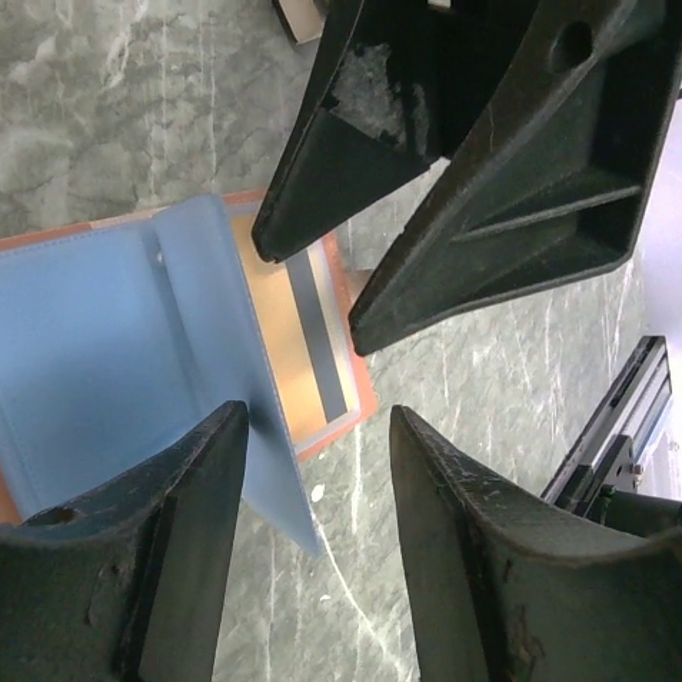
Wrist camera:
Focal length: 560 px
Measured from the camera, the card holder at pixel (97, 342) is 6.3 inches away.
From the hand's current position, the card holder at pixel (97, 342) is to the left.
